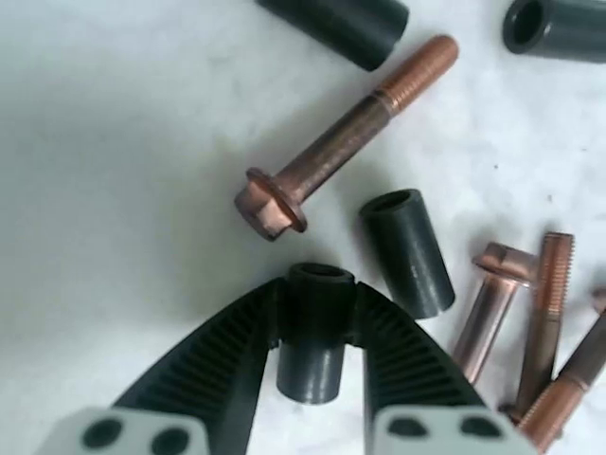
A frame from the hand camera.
Operator: How far is the surface at 36,190 to the smooth cylindrical sleeve at 317,326?
Robot: That's roughly 7.8 cm.
Operator: closer to camera: the surface at 552,298 or the surface at 128,241?
Robot: The surface at 128,241, it seems.
Operator: Distance, the surface at 552,298 to the surface at 337,155?
Robot: They're about 9.4 cm apart.
Operator: Depth of the smooth cylindrical sleeve at 317,326 from the viewer?
Robot: Around 11.7 cm.
Operator: Is the distance from the camera to the surface at 155,220 greater than the distance to the surface at 465,263?
Robot: no
Operator: What's the depth of the surface at 335,241 in this frame?
Robot: Roughly 13.1 cm.
Operator: Not the pixel distance, the real one: how far is the surface at 155,220 from the surface at 335,241?
Robot: My estimate is 5.2 cm.
Operator: Depth reading at the surface at 337,155?
Robot: Roughly 11.8 cm from the viewpoint.
